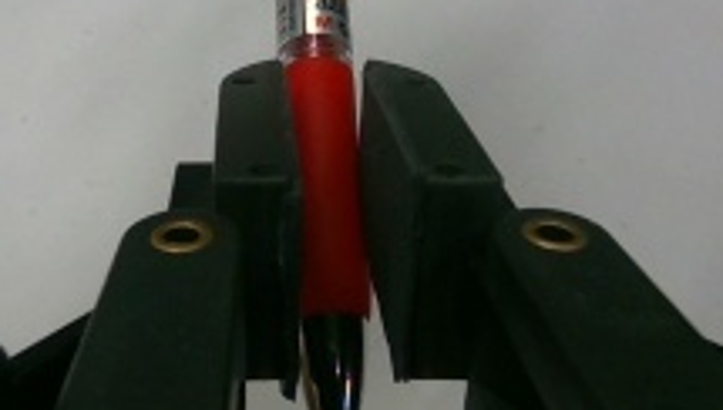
(1) Compute the norm of the vector from the spot at <442, 253> to the spot at <109, 257>. (in mm) Digits only.
Solution: 119
(2) Compute the norm of the vector from the red pen @ <324, 173> to the spot at <401, 223>. (in mm) Digits only.
Solution: 18
(3) Compute the norm of the vector from the spot at <109, 15> to the spot at <422, 280>. (in mm) Digits only.
Solution: 177
(4) Compute the norm of the vector from the spot at <55, 52> to the spot at <105, 166>. (in mm) Digits only.
Solution: 47
(5) Which of the spot at <422, 280> and the spot at <109, 257> is at the greater distance from the camera?
Solution: spot at <109, 257>
(6) What is the distance between the camera and the spot at <55, 52> in mm? Digits only.
Solution: 210
(7) distance from camera to the red pen @ <324, 173> in mm? Digits only.
Solution: 100
